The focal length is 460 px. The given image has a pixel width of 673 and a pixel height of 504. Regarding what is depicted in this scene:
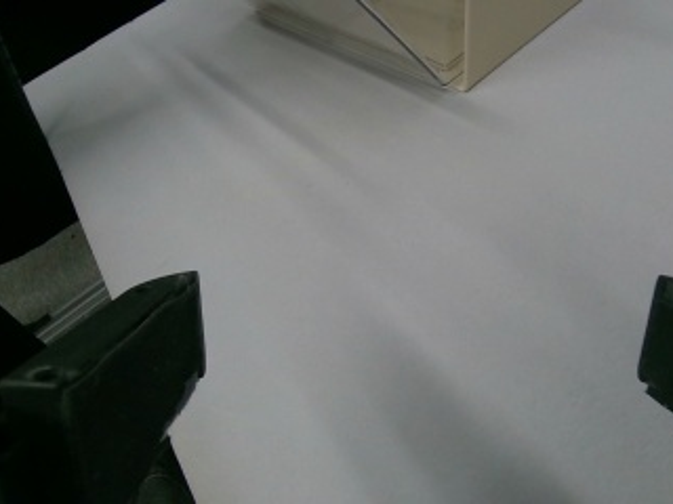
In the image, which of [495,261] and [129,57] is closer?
[495,261]

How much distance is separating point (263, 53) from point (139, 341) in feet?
1.123

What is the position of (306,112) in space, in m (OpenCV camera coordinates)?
(-0.019, -0.090, 0.295)

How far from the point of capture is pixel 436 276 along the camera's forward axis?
0.618ft

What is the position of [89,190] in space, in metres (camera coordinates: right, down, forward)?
(-0.173, -0.044, 0.335)

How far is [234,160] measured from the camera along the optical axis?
0.292m

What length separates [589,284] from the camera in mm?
161

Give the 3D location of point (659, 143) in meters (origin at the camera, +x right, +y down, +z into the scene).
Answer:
(0.139, -0.047, 0.185)

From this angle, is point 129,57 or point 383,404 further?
point 129,57

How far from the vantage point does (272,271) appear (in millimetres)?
225

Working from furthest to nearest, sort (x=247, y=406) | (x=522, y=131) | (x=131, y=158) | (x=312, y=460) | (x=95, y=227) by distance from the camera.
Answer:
(x=131, y=158) > (x=95, y=227) > (x=522, y=131) > (x=247, y=406) > (x=312, y=460)

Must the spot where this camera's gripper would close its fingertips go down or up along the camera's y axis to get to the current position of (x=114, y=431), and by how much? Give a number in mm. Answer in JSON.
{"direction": "down", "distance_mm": 17}

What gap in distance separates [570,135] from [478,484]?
158 mm

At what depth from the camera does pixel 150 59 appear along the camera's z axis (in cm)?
43.8

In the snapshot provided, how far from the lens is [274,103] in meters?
0.314

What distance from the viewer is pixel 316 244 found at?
224mm

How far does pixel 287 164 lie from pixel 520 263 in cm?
14.8

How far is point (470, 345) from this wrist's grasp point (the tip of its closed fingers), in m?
0.069

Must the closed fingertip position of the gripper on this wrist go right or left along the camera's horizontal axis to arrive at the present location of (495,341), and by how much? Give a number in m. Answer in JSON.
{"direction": "right", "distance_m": 0.040}

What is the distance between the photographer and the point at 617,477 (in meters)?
0.125

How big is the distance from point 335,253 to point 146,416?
5.99 inches

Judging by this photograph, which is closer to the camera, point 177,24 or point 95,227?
point 95,227

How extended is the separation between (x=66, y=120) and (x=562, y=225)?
42.2cm

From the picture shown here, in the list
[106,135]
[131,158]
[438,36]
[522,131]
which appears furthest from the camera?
[106,135]

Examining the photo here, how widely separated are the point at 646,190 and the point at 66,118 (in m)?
0.450

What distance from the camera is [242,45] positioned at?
386 mm

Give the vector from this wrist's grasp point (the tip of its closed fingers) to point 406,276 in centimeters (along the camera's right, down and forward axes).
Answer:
(1.2, 0.4, 8.3)
